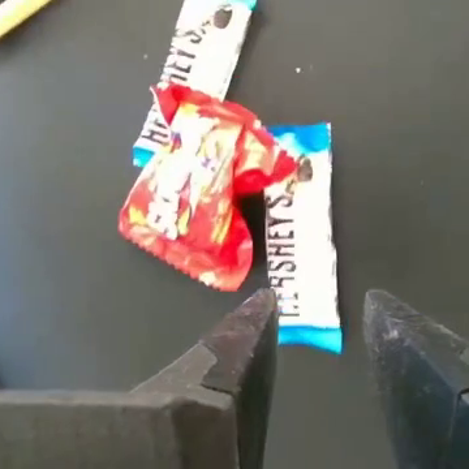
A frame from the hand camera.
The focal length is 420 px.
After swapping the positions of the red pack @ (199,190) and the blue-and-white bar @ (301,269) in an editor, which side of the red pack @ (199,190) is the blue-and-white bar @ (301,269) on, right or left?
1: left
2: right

1: left

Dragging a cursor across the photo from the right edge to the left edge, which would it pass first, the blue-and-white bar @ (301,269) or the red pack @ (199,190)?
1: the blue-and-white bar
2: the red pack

1: the blue-and-white bar

